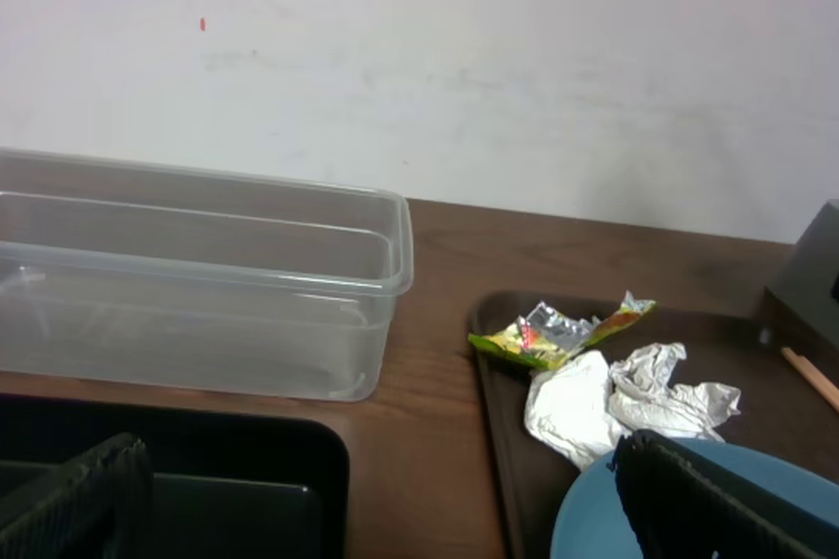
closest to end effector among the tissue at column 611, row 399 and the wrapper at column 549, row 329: The tissue
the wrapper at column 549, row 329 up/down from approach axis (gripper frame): Down by 0.131 m
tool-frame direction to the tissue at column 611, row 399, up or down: Down
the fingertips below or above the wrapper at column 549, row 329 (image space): Below
